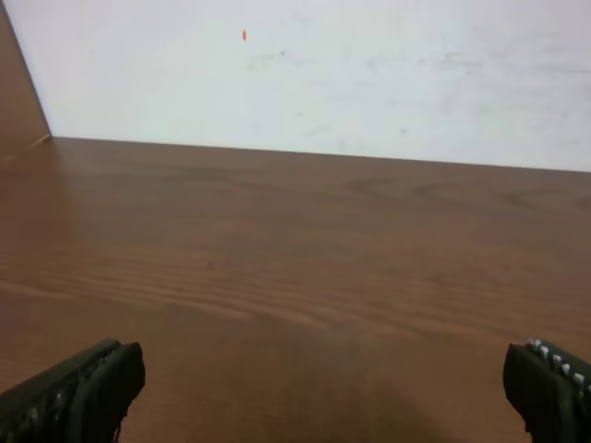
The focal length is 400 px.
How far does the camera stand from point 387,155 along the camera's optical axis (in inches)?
23.71

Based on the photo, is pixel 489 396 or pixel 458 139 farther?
pixel 458 139

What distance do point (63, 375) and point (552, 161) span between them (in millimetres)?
645

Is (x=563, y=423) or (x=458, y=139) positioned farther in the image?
(x=458, y=139)

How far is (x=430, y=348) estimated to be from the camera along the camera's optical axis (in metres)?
0.300

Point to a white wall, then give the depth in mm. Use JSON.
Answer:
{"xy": [424, 74], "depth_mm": 534}

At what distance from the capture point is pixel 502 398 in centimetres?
26.2

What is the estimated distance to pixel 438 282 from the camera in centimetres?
36.3

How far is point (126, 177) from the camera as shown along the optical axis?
566mm

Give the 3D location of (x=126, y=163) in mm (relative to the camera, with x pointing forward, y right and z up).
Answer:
(606, -247, 86)

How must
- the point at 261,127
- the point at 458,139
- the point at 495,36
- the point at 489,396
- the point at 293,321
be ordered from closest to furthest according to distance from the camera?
the point at 489,396 → the point at 293,321 → the point at 495,36 → the point at 458,139 → the point at 261,127

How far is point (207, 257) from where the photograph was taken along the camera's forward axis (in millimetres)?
406

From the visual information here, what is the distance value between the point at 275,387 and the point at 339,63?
0.438 metres

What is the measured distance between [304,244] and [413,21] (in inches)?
12.90

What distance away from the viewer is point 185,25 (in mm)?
571

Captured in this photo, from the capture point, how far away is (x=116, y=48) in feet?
1.996

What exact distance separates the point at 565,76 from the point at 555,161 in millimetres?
120

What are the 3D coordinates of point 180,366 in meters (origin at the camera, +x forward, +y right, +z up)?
(0.297, -0.083, -0.105)
